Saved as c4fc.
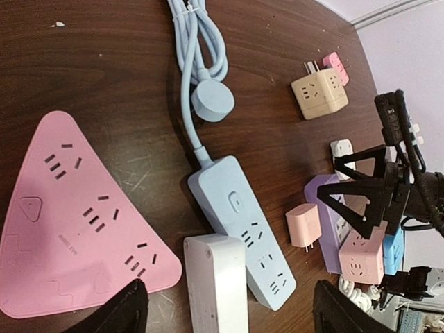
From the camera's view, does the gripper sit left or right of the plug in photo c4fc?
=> left
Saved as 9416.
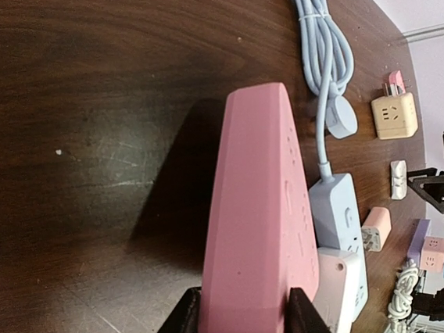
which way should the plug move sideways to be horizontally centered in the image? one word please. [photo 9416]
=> left
